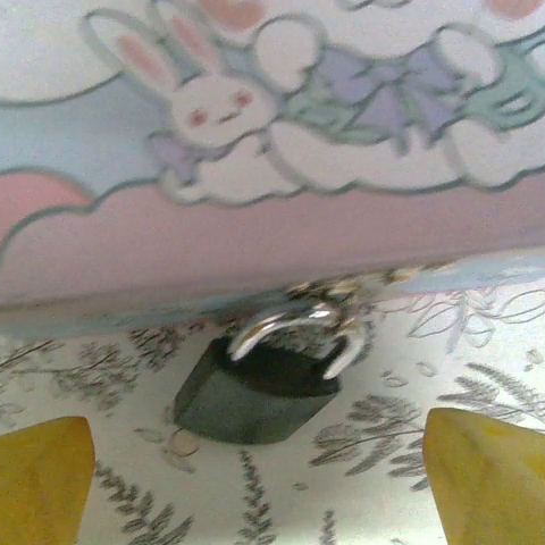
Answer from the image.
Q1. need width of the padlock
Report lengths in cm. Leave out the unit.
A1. 3.3

